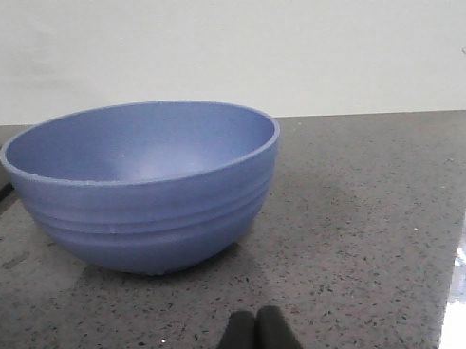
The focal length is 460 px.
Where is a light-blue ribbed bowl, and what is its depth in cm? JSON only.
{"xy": [145, 181], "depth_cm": 19.7}
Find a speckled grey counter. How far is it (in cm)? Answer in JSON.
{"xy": [378, 247], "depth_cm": 28.5}
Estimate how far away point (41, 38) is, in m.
0.51
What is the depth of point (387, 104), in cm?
55.2
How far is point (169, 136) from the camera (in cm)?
33.3
